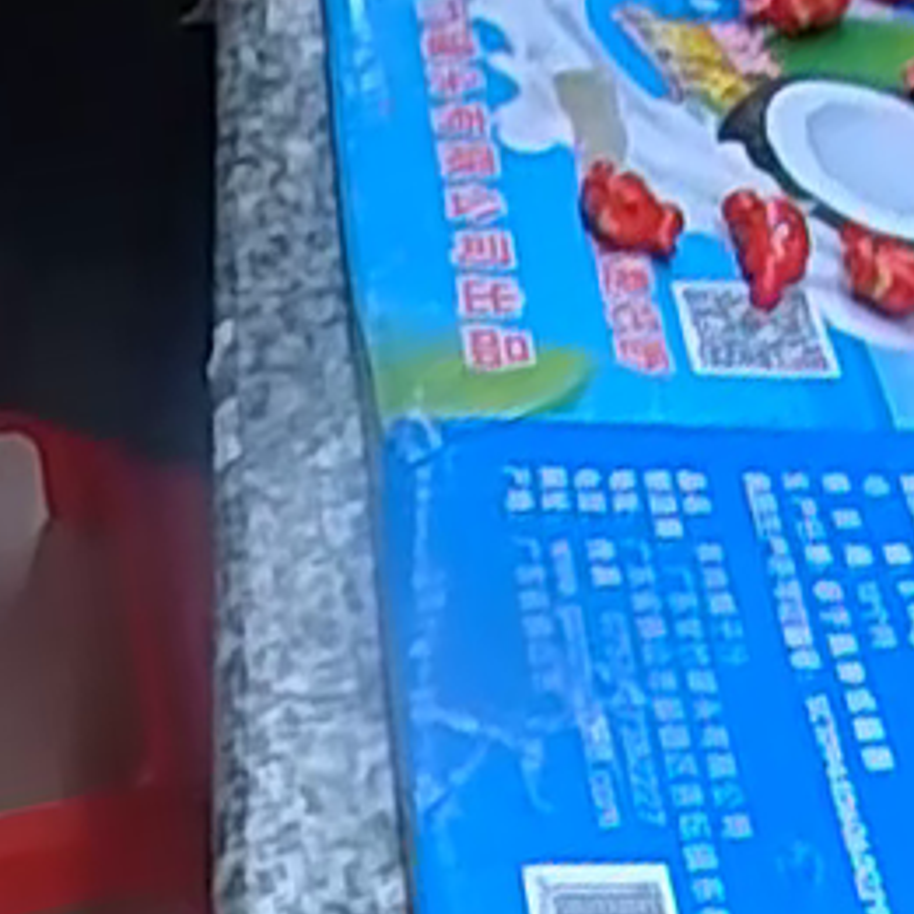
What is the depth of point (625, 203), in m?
0.513
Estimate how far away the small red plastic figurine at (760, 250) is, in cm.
51.8
